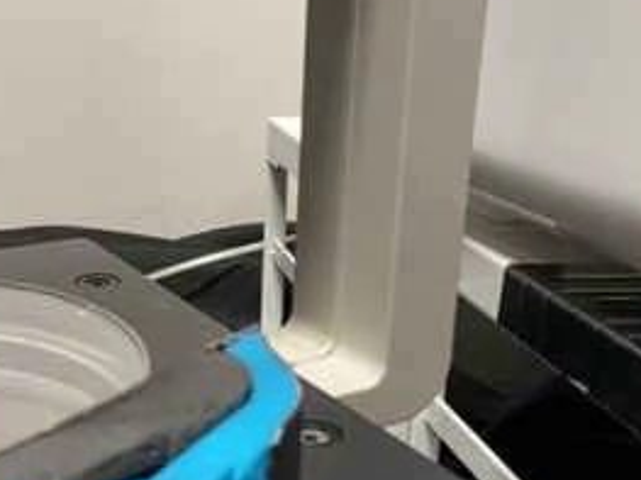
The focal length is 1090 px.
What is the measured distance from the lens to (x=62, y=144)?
0.926m

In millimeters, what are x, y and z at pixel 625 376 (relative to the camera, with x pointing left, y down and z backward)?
(-88, 40, -331)

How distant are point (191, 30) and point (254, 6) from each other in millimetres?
60

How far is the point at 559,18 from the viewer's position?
361 millimetres

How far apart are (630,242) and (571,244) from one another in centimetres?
10.2

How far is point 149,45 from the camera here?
0.930m

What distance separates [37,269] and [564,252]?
0.700 feet

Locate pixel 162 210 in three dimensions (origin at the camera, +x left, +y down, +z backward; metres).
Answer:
(0.142, -0.026, -0.975)

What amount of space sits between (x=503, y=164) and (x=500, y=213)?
77 mm

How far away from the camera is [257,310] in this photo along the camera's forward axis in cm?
81.5

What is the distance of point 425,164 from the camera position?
0.816 ft

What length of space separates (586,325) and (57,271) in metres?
0.165

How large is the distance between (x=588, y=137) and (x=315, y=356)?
0.128 meters

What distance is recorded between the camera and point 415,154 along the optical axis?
0.247 meters

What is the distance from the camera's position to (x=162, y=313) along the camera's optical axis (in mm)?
267

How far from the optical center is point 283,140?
69.4 cm

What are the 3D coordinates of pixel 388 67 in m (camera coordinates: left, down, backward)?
(-0.015, -0.038, -0.245)

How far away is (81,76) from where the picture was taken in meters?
0.916
